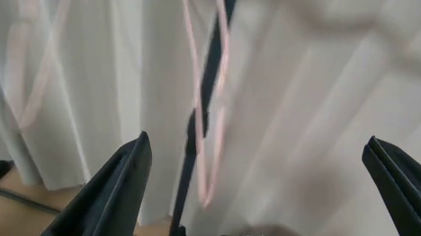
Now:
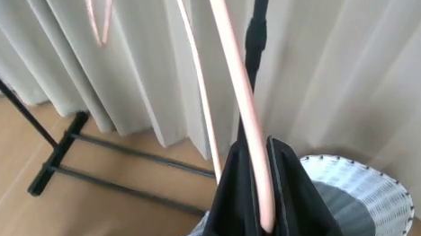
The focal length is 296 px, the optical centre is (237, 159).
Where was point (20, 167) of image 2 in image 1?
out of view
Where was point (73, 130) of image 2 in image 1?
out of view
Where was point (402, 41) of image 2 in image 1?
[334, 138]
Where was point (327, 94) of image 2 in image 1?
[268, 175]
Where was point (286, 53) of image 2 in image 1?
[231, 133]
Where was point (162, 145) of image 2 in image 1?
hidden
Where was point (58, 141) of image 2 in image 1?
out of view
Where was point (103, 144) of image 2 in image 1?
[21, 200]
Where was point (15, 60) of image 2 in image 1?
out of view
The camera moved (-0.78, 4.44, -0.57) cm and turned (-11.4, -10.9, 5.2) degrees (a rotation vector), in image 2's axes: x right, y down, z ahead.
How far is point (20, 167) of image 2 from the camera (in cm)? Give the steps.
In image 1: out of view, so can't triangulate
Estimated depth ≈ 112.8 cm
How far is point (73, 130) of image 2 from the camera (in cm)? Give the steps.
In image 1: out of view, so can't triangulate
Estimated depth ≈ 119.9 cm
